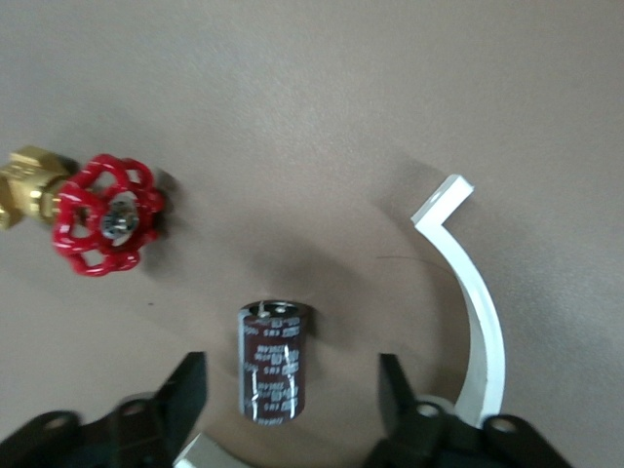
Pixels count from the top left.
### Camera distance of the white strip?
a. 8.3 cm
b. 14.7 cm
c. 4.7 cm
b. 14.7 cm

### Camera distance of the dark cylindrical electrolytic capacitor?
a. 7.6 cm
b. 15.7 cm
b. 15.7 cm

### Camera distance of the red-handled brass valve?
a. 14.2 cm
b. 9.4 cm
a. 14.2 cm

